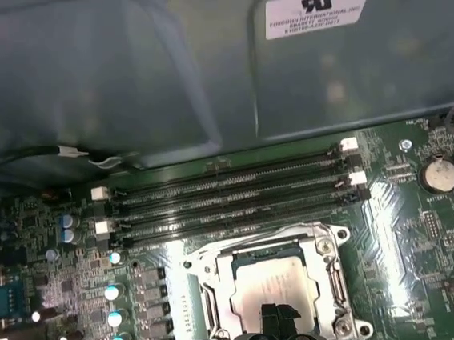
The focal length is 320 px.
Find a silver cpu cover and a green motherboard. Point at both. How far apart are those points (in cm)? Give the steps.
Silver cpu cover: at (289, 266), depth ≈ 18.1 cm
Green motherboard: at (426, 264), depth ≈ 18.7 cm
Gap across the image ≈ 8.2 cm
Depth gap = 18.7 - 18.1 = 0.6 cm
Total distance = sqrt(gap across the image^2 + depth gap^2) = sqrt(8.2^2 + 0.6^2) = 8.2 cm
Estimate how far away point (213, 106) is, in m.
0.141
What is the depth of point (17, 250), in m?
0.190
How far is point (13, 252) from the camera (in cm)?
18.9
